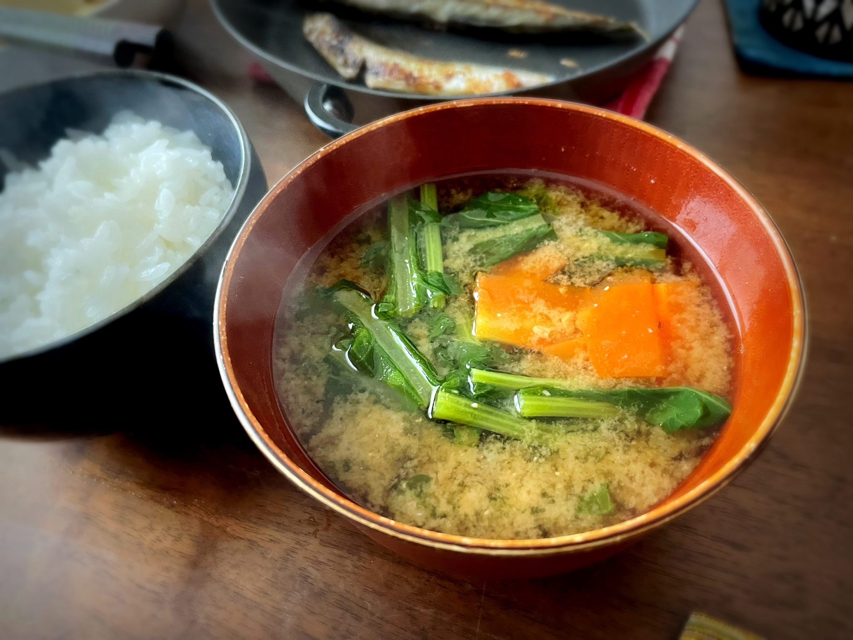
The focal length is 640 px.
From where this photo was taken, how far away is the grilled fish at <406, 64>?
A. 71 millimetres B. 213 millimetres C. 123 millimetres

B. 213 millimetres

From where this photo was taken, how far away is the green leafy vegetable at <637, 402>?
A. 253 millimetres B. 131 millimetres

B. 131 millimetres

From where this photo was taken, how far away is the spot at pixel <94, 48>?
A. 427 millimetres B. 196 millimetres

B. 196 millimetres

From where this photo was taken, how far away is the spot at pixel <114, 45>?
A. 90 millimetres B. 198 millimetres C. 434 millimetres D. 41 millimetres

B. 198 millimetres

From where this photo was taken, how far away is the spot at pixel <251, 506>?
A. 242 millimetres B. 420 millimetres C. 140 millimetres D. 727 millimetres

C. 140 millimetres

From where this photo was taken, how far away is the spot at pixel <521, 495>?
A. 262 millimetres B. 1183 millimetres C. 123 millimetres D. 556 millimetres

C. 123 millimetres

